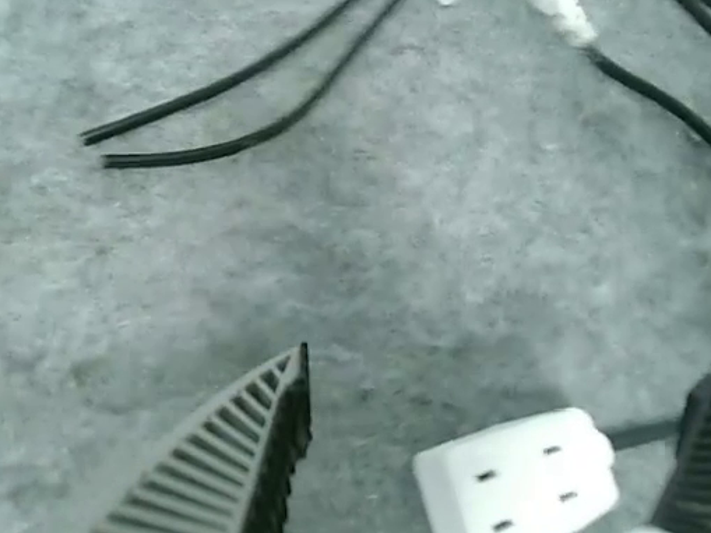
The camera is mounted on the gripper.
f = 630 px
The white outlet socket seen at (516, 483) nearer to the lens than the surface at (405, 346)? yes
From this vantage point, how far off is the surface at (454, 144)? 21.3 cm
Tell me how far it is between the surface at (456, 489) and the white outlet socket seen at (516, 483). 1.7 cm
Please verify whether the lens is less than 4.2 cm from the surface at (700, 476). no
